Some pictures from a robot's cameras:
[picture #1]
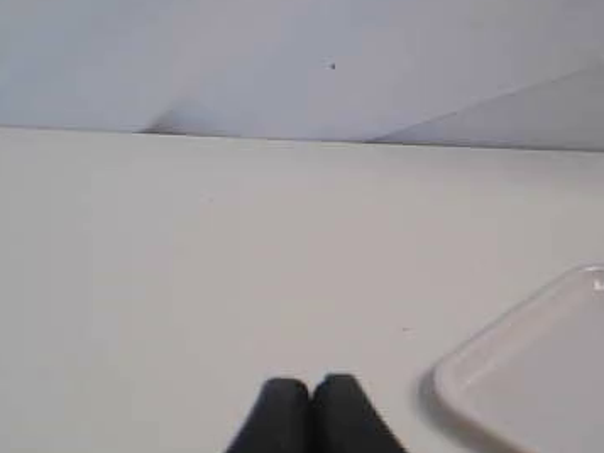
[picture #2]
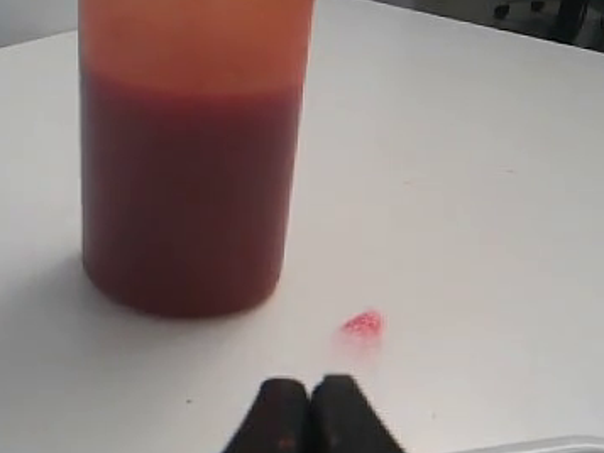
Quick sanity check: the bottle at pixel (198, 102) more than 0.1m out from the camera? Yes
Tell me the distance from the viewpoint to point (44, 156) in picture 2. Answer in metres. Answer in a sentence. From where the picture was taken, point (44, 156) in picture 2 is about 0.365m away.
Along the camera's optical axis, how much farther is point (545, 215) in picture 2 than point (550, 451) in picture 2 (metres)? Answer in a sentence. The camera's distance to point (545, 215) in picture 2 is greater than its distance to point (550, 451) in picture 2 by 0.156m.
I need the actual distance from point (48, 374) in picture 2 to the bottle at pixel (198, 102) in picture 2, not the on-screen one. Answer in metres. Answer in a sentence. The segment joining point (48, 374) in picture 2 and the bottle at pixel (198, 102) in picture 2 has a length of 0.089m.
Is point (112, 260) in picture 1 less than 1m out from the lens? Yes
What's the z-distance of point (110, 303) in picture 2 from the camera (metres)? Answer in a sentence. Point (110, 303) in picture 2 has a depth from the camera of 0.271m.
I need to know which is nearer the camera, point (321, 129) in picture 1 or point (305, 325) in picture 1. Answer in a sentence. Checking point (321, 129) in picture 1 against point (305, 325) in picture 1, the one with less depth is point (305, 325) in picture 1.
